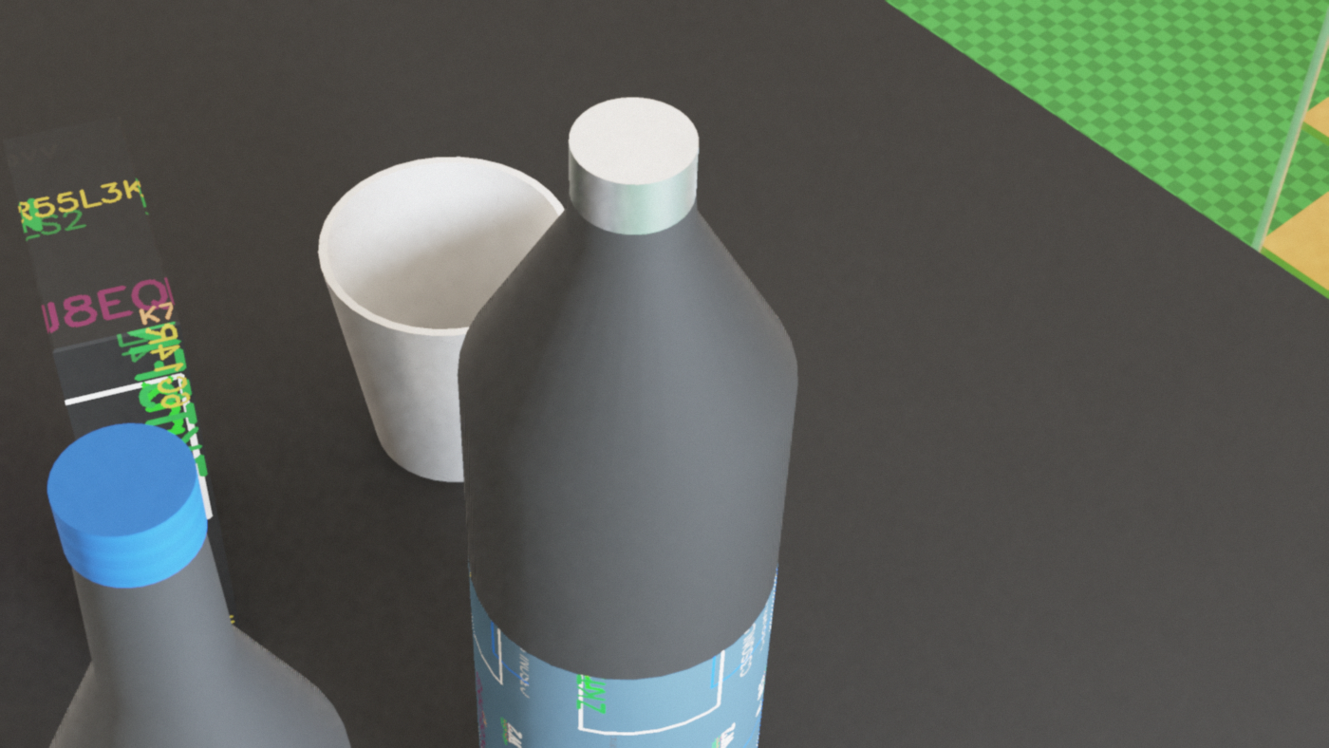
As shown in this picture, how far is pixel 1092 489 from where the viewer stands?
0.84 metres

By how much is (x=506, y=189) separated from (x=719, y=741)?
264mm

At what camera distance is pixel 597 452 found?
529 millimetres

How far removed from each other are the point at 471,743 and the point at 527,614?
188 millimetres

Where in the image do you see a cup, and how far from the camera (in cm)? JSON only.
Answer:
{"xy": [424, 277], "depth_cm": 84.3}

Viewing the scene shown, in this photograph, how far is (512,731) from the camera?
2.074 ft

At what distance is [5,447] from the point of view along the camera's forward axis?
839 millimetres

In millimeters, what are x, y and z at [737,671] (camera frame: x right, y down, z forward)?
(20, 84, 613)

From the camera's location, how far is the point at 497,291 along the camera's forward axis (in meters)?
0.56

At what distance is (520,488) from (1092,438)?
0.38 metres

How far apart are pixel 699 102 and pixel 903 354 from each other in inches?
6.84

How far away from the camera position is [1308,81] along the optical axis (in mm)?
1718

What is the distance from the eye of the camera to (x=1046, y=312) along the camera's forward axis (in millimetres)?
904

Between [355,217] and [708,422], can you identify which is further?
[355,217]

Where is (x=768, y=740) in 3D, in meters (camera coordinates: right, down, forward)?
(0.036, 0.128, 0.760)

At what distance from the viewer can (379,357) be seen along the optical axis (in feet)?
2.54

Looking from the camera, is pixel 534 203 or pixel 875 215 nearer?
pixel 534 203

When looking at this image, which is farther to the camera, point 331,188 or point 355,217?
point 331,188
